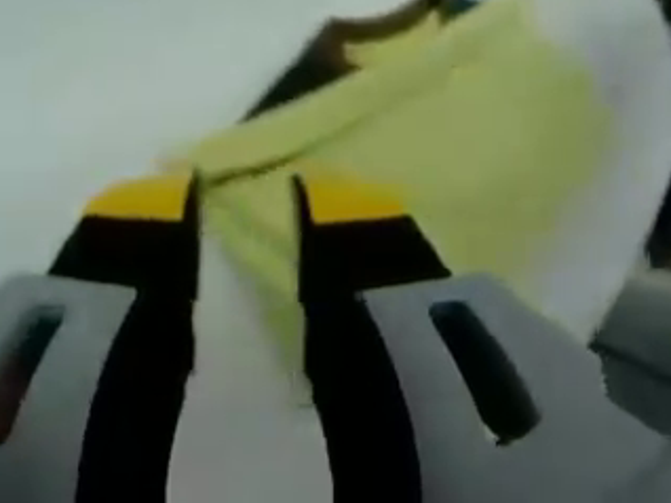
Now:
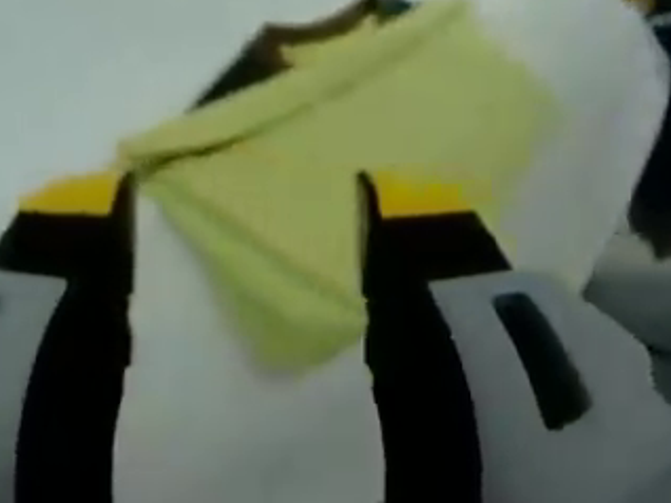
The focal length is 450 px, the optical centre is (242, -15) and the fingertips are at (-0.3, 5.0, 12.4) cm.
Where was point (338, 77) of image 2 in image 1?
[404, 82]
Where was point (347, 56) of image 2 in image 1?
[412, 58]
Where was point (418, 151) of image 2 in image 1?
[477, 171]
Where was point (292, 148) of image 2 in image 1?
[356, 162]
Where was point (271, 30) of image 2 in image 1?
[335, 25]
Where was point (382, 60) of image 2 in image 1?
[447, 64]
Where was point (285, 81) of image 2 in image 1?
[352, 84]
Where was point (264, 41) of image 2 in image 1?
[329, 37]
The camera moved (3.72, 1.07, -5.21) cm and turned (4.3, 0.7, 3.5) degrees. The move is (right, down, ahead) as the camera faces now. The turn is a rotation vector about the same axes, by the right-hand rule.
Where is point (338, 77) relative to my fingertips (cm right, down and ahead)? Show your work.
Same point in image 1: (404, 82)
Lens distortion: too large to triangulate
Estimated depth ≈ 33.5 cm
Right of the camera ≈ 7.4 cm
Down from the camera ≈ 7.0 cm
From the fingertips = (right, down, depth) − fingertips = (7.4, 7.0, 33.5) − (-0.3, 5.0, 12.4) = (7.7, 2.0, 21.1) cm
Would the fingertips close on that exact spot? no
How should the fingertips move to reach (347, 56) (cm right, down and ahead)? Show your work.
Same point in image 1: (412, 58)
Lens distortion: too large to triangulate
Estimated depth ≈ 35.1 cm
Right of the camera ≈ 8.4 cm
Down from the camera ≈ 5.7 cm
From the fingertips = (right, down, depth) − fingertips = (8.4, 5.7, 35.1) − (-0.3, 5.0, 12.4) = (8.7, 0.7, 22.7) cm
Would the fingertips close on that exact spot? no
